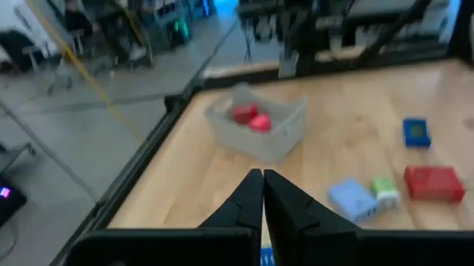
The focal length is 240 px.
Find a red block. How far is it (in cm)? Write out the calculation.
Position in the image: (433, 182)
Endpoints: (433, 199), (435, 166)
Apparent span = √((435 - 433)² + (199 - 166)²) = 33 px
Real span ≈ 4.8 cm
Distance = focal length · real span / apparent span = 240 · 4.8 / 33 = 34.9 cm
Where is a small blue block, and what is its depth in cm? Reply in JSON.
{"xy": [352, 200], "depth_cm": 33.5}
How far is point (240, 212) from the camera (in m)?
0.066
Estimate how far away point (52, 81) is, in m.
4.717
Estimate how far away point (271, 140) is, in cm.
42.0
